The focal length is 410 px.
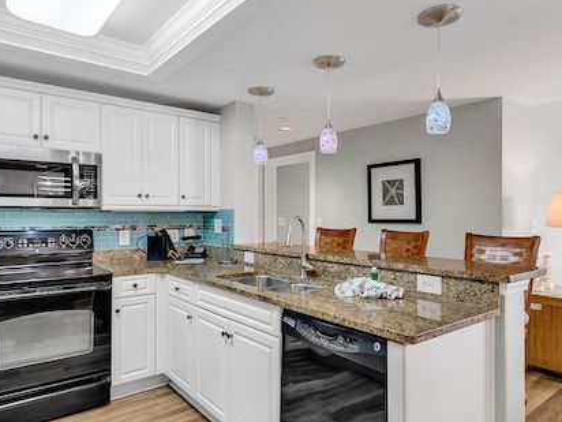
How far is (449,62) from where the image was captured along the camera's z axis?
2667 millimetres

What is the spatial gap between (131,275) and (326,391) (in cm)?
179

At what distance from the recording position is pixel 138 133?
3.33 metres

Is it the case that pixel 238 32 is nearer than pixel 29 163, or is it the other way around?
pixel 238 32

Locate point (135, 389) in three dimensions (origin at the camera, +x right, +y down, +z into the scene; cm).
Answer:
(-105, 130, 300)

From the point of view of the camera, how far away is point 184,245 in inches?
154

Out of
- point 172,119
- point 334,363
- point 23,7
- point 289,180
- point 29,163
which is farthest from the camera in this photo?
point 289,180

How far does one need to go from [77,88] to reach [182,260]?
159 cm

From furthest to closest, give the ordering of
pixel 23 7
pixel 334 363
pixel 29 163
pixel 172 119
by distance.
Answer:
1. pixel 172 119
2. pixel 29 163
3. pixel 23 7
4. pixel 334 363

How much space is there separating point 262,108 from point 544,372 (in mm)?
3272

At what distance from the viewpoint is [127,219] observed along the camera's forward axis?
3.58 meters

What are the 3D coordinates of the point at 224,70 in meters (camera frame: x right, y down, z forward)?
(-0.39, -0.96, 2.84)

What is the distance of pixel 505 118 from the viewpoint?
11.5ft

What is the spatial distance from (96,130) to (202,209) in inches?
42.4

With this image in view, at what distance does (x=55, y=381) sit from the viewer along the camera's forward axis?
261 centimetres

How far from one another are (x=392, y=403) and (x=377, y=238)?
3.39 meters

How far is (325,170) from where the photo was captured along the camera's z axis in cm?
536

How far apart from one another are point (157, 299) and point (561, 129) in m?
4.31

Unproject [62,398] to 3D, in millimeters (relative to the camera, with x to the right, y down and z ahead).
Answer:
(-1383, 1183, 2624)

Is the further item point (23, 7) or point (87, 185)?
point (87, 185)

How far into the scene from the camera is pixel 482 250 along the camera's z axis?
7.92 ft

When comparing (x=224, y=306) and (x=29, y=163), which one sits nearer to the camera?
(x=224, y=306)

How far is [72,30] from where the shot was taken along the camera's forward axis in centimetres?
231
